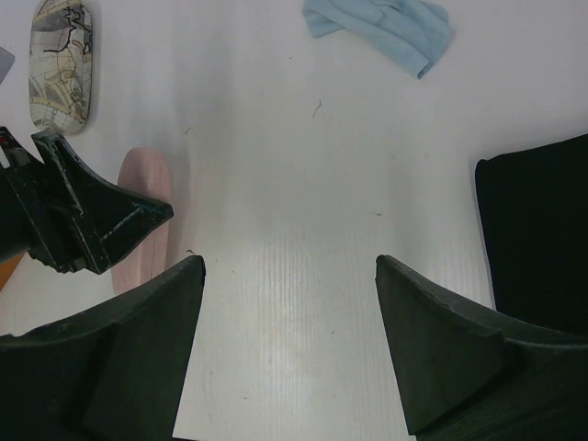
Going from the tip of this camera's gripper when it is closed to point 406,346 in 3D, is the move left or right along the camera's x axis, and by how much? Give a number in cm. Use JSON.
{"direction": "right", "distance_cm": 3.7}

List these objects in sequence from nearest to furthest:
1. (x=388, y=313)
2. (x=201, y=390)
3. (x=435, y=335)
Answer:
(x=435, y=335) < (x=388, y=313) < (x=201, y=390)

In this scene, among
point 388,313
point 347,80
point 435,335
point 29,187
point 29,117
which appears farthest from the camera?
point 29,117

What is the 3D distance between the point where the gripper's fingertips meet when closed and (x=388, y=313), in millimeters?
44

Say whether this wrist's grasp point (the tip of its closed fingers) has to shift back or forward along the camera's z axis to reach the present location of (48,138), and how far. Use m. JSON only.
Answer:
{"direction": "forward", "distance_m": 0.064}

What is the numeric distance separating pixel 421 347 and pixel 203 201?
0.948ft

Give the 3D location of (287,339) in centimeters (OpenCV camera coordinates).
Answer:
(-0.6, 10.5, 32.0)

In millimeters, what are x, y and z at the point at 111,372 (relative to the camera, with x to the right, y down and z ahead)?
(-38, 31, 73)

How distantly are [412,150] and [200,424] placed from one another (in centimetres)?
31.8

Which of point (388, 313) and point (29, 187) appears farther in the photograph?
point (29, 187)

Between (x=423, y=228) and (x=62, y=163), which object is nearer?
(x=62, y=163)

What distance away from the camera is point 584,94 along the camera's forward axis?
26.5 centimetres

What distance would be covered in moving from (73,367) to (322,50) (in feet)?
1.082

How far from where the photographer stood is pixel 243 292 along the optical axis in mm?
335

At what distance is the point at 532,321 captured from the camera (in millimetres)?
253

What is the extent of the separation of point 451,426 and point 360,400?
0.240 meters

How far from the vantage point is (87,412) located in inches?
2.63

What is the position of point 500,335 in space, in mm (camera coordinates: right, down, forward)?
(40, 22, 68)

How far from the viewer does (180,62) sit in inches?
14.69

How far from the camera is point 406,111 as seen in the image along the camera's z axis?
0.302 meters

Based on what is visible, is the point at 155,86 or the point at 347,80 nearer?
the point at 347,80

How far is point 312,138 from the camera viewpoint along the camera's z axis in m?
0.325

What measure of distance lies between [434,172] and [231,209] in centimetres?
18.5

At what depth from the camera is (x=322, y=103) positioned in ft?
1.066

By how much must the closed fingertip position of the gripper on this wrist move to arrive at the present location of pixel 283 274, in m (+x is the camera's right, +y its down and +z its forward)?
(-0.008, 0.031, 0.175)

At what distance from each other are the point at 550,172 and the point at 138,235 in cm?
31.0

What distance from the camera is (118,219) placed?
26.5 cm
